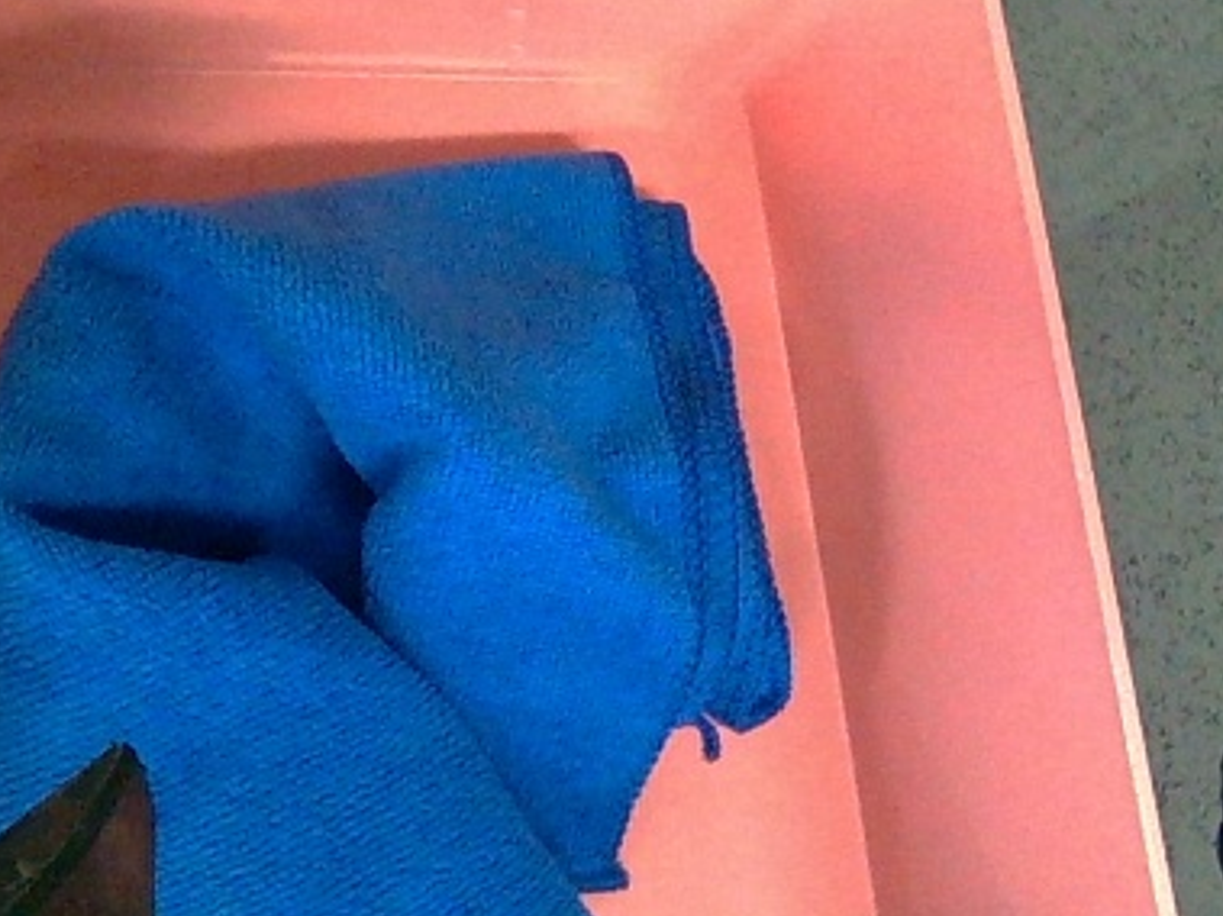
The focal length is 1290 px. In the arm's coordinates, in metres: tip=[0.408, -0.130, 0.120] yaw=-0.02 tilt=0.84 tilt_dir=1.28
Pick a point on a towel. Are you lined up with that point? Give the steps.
Towel: at (346, 666)
Where the gripper would land if it went straight down: (341, 817)
Error right in the picture ~ -0.002 m
Error up in the picture ~ 0.030 m
Picture right, in the arm's axes = (cos(yaw), sin(yaw)) = (cos(-0.02), sin(-0.02)) = (1.000, -0.020)
Picture up, in the arm's axes = (-sin(yaw), cos(yaw)) = (0.020, 1.000)
Move = error right * picture right + error up * picture up = -0.002 * (1.000, -0.020) + 0.030 * (0.020, 1.000) = (-0.001, 0.030) m
Target = tip + move = (0.408, -0.130) + (-0.001, 0.030) = (0.407, -0.100) m
Length of the move = sqrt((-0.001)**2 + 0.030**2) = 0.030 m
Lined up (within 0.02 m)? 0.030 >= 0.02, so no
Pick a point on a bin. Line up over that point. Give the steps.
Bin: at (943, 440)
Where the gripper would land if it went straight down: (341, 817)
Error right in the picture ~ 0.141 m
Error up in the picture ~ 0.093 m
Picture right, in the arm's axes = (cos(yaw), sin(yaw)) = (cos(-0.02), sin(-0.02)) = (1.000, -0.020)
Picture up, in the arm's axes = (-sin(yaw), cos(yaw)) = (0.020, 1.000)
Move = error right * picture right + error up * picture up = 0.141 * (1.000, -0.020) + 0.093 * (0.020, 1.000) = (0.143, 0.090) m
Target = tip + move = (0.408, -0.130) + (0.143, 0.090) = (0.551, -0.040) m
Length of the move = sqrt(0.143**2 + 0.090**2) = 0.169 m
Already lined up (within 0.02 m)? 0.169 >= 0.02, so no
